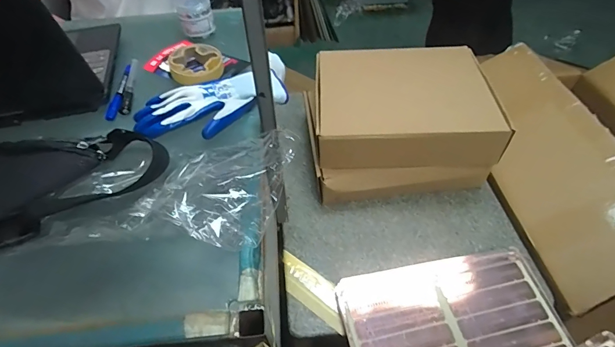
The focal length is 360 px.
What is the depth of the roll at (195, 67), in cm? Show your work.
Edge pixels: (168, 64), (223, 64)
True span parallel to the image plane: about 8.7 cm
Apparent span = 223 - 168 = 55 px
Distance from the camera = focal length * true span / apparent span = 360 * 8.7 / 55 = 56.9 cm
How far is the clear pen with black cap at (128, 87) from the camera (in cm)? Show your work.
Edge pixels: (137, 59), (124, 115)
True span parallel to the image plane: about 8.9 cm
Apparent span = sqrt((137 - 124)^2 + (115 - 59)^2) = 57 px
Distance from the camera = focal length * true span / apparent span = 360 * 8.9 / 57 = 56.2 cm
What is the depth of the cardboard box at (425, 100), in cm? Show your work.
Edge pixels: (315, 119), (504, 115)
True span parallel to the image plane: about 35.8 cm
Apparent span = sqrt((504 - 315)^2 + (119 - 115)^2) = 189 px
Distance from the camera = focal length * true span / apparent span = 360 * 35.8 / 189 = 68.2 cm
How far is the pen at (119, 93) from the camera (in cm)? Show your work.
Edge pixels: (131, 64), (106, 120)
True span parallel to the image plane: about 9.2 cm
Apparent span = sqrt((131 - 106)^2 + (120 - 64)^2) = 61 px
Distance from the camera = focal length * true span / apparent span = 360 * 9.2 / 61 = 54.3 cm
